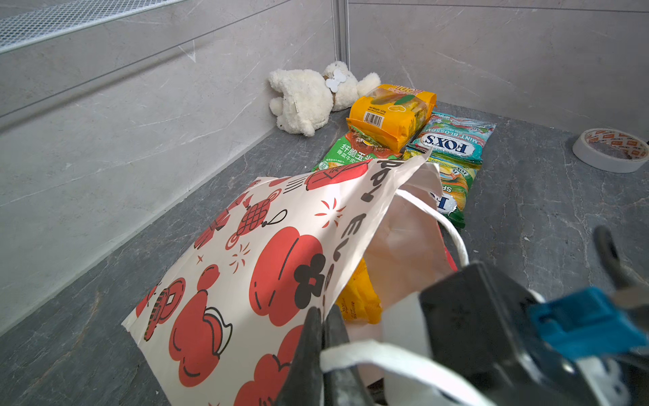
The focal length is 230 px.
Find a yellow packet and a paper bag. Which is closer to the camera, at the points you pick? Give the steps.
Yellow packet: at (390, 113), depth ≈ 46.9 cm
Paper bag: at (215, 326), depth ≈ 13.9 cm
Compare the depths: 13.9 < 46.9
Answer: paper bag
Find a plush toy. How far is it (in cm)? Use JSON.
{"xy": [316, 93], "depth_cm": 52.3}
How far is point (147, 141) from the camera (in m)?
0.417
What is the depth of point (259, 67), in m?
0.537
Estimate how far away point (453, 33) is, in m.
0.546
